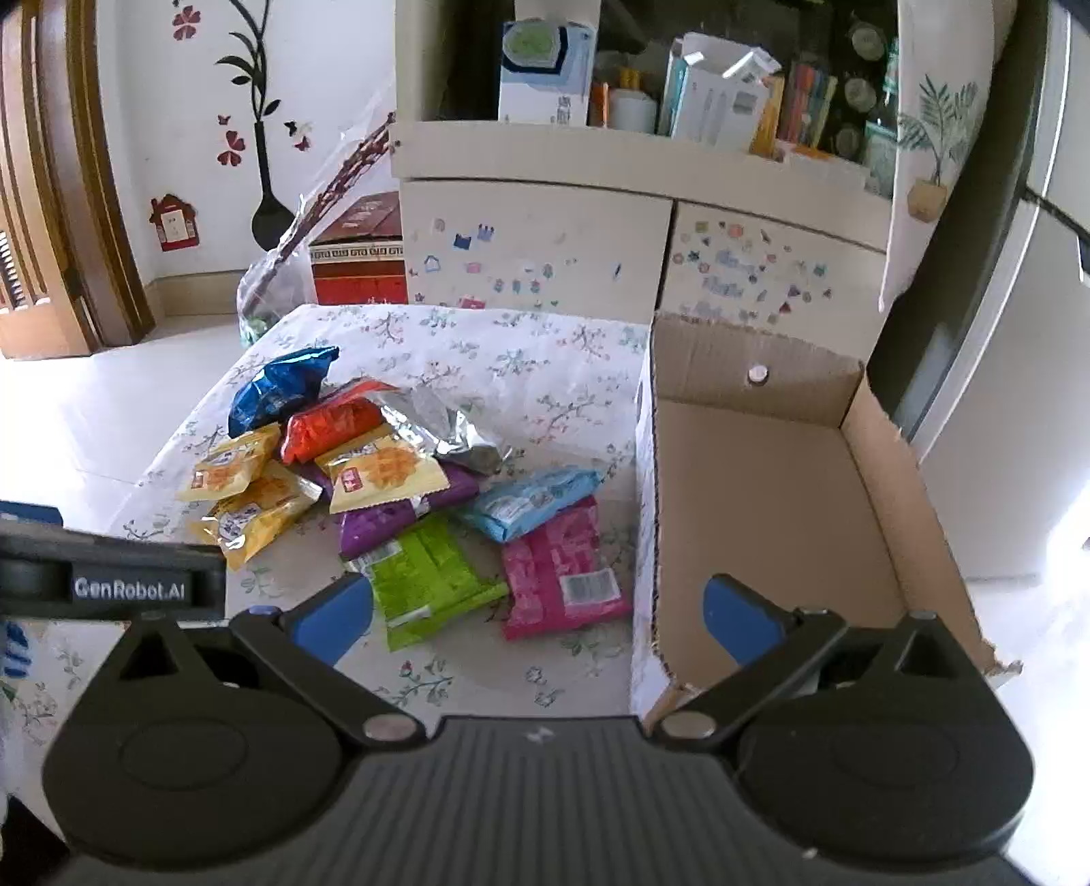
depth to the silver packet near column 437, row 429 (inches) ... 11.4
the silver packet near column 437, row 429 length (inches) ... 3.7
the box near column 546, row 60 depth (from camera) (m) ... 0.354
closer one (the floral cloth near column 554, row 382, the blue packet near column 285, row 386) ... blue packet
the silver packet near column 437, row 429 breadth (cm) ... 3.4
